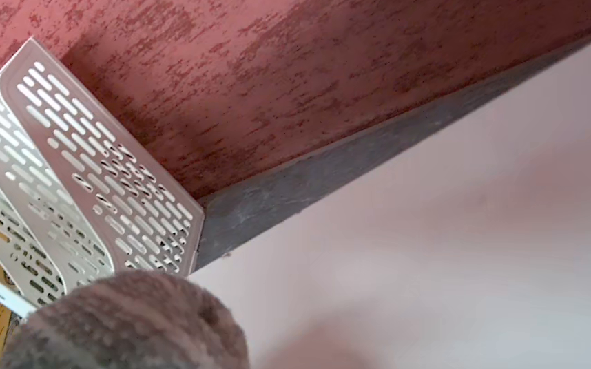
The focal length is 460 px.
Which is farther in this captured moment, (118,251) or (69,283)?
(69,283)

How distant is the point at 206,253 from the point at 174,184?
8.5 cm

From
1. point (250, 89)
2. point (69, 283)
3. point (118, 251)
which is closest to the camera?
point (118, 251)

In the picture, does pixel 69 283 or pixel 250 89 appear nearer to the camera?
pixel 69 283

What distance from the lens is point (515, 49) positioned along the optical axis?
18.54 inches

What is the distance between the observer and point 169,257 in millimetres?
480

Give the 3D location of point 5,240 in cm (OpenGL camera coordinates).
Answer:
(-33.4, -5.9, -47.0)

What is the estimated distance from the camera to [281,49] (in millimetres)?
481

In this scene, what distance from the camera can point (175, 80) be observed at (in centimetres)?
51.3

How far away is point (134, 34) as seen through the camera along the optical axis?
0.47 m

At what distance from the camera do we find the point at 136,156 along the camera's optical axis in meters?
0.48

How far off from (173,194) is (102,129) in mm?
111

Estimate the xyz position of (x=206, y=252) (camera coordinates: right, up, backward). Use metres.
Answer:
(-0.103, -0.073, -0.519)

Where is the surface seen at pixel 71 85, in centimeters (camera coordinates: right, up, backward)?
(-22.6, 9.6, -43.6)

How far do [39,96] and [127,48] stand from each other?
124 millimetres

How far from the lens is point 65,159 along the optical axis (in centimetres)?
39.6

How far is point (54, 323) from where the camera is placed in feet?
0.26

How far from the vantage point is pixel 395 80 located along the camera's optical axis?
499 millimetres

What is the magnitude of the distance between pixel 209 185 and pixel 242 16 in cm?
23.3

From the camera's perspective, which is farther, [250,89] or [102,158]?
[250,89]

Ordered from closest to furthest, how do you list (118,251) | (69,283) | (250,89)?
(118,251), (69,283), (250,89)

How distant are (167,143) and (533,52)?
1.228 feet

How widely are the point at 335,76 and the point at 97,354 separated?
44.8 cm
